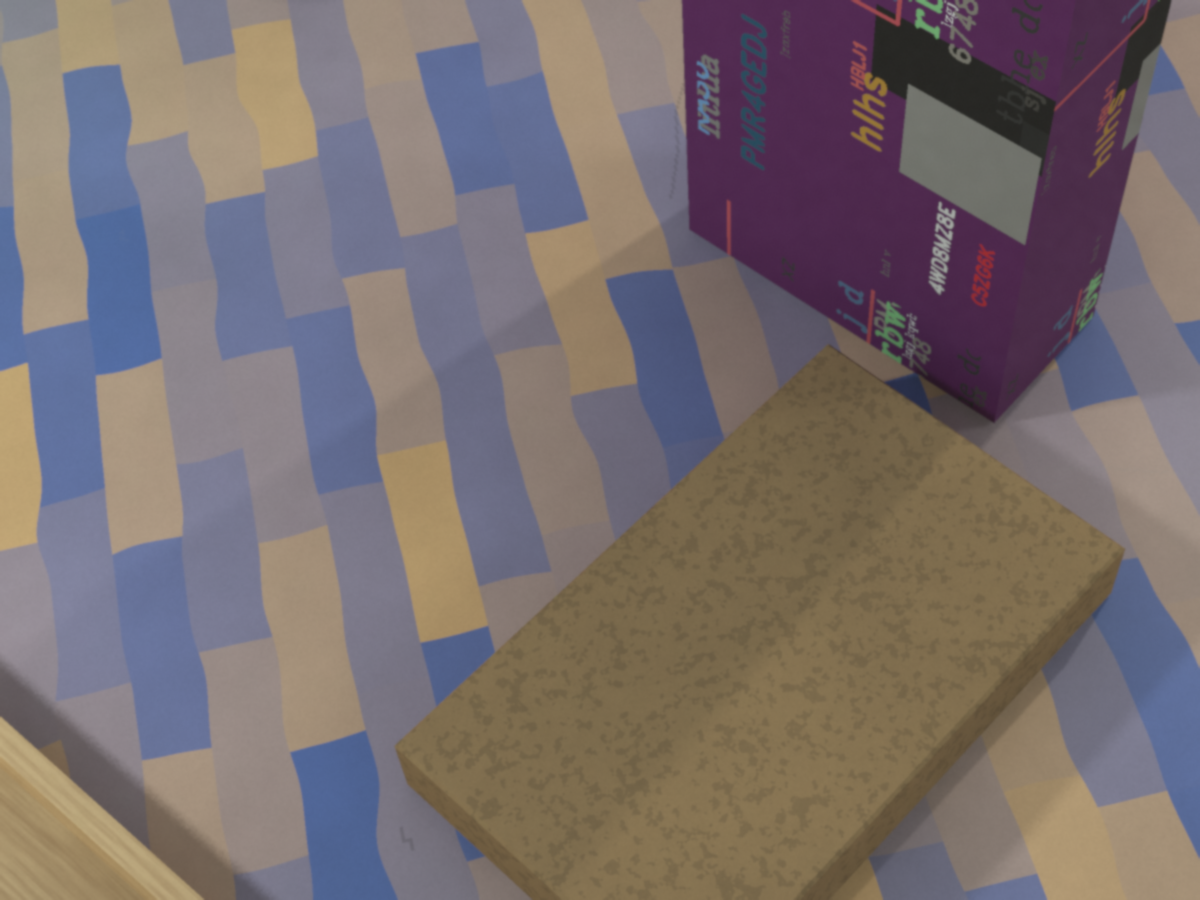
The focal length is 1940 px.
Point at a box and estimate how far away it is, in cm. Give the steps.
Location: (765, 659)
Opposite edges: (623, 534), (915, 804)
Apparent size = sqrt((915 - 623)^2 + (804 - 534)^2) = 398 px
Physical size: about 8.4 cm
Distance = focal length * physical size / apparent size = 1940 * 8.4 / 398 = 40.9 cm
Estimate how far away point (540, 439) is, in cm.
46.0
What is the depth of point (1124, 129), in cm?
40.7
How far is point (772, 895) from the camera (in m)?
0.373
